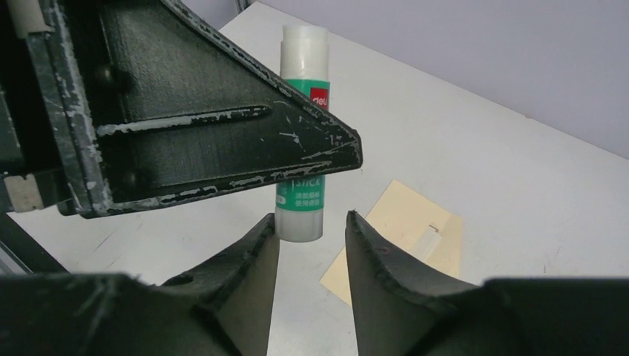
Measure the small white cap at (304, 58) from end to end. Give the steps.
Actual size ~ 1.8 cm
Edge pixels: (303, 78), (306, 25)
Apparent size = sqrt((306 - 303)**2 + (78 - 25)**2) = 53 px
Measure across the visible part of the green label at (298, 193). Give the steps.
Actual size ~ 1.8 cm
Edge pixels: (277, 193), (323, 193)
Apparent size = 323 - 277 = 46 px
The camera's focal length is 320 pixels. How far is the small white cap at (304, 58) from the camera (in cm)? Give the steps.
Depth = focal length * actual size / apparent size = 320 * 1.8 / 53 = 10.9 cm
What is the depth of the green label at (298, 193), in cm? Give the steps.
Depth = focal length * actual size / apparent size = 320 * 1.8 / 46 = 12.5 cm
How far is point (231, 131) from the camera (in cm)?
10.5
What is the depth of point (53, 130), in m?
0.086
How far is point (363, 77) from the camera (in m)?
0.688
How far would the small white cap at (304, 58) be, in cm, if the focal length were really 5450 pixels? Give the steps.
Depth = focal length * actual size / apparent size = 5450 * 1.8 / 53 = 185.1 cm
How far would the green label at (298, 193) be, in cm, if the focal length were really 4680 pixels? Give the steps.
Depth = focal length * actual size / apparent size = 4680 * 1.8 / 46 = 183.1 cm
